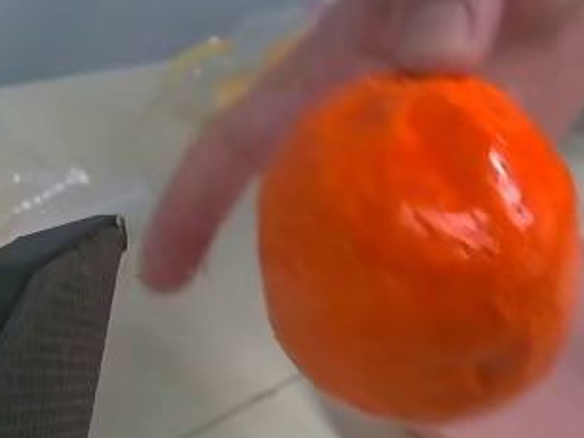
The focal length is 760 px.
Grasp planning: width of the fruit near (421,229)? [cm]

4.7

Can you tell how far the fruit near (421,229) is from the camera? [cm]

10.0

